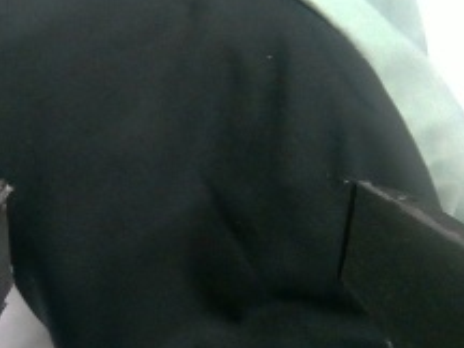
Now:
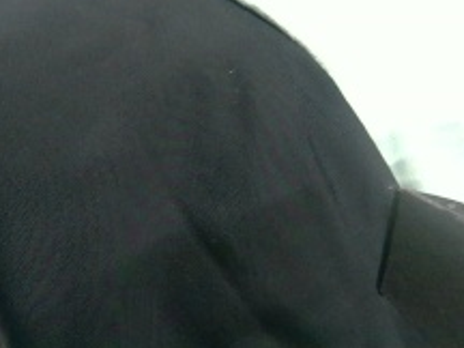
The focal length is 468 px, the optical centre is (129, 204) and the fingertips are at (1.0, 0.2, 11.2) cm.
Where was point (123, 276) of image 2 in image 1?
[153, 249]
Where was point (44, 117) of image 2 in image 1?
[87, 97]
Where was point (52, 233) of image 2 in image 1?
[91, 208]
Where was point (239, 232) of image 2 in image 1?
[261, 211]
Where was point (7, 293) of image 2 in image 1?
[48, 264]
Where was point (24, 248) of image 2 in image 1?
[65, 222]
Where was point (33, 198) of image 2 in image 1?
[75, 175]
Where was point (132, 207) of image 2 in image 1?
[164, 186]
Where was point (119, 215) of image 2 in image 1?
[152, 193]
